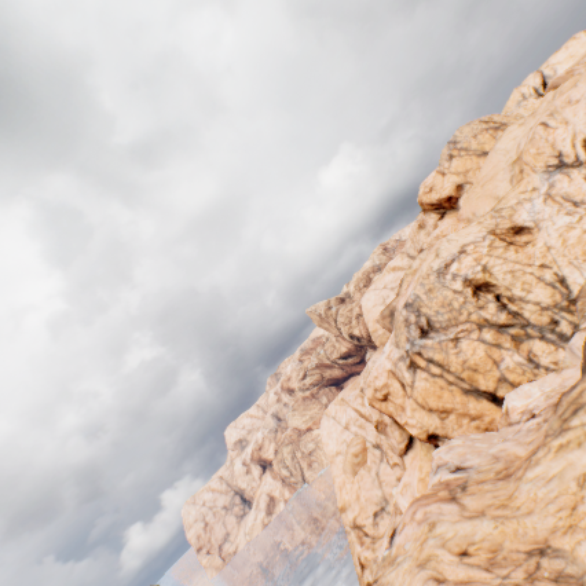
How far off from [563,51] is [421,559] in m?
73.4

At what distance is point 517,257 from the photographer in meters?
38.2

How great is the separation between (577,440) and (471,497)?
5.16 meters

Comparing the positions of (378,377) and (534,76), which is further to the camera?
(534,76)

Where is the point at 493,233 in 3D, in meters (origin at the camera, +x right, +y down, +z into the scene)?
(17.85, -5.43, 39.87)

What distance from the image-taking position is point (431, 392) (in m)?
41.3

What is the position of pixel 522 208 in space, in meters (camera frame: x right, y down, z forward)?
(20.62, -7.71, 40.31)

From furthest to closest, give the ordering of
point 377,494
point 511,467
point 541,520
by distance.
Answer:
point 377,494, point 511,467, point 541,520

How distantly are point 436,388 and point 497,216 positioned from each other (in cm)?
1671

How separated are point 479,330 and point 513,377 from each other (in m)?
4.33

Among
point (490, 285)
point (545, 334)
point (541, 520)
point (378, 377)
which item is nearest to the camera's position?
point (541, 520)

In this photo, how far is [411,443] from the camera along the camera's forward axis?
4807cm

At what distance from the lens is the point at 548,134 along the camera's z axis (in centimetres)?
3861

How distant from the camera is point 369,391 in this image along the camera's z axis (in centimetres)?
4792

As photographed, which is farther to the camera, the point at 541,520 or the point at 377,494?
the point at 377,494

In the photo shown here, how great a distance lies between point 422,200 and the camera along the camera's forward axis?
62.5m

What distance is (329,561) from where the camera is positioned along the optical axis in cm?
8125

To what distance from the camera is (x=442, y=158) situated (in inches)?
2485

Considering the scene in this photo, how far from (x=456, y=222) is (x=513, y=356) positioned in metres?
23.0

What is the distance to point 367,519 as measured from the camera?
6403cm

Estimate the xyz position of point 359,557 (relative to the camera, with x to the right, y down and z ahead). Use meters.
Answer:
(8.78, 34.44, 59.85)

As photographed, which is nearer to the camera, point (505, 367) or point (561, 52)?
point (505, 367)

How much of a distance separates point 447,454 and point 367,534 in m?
43.4
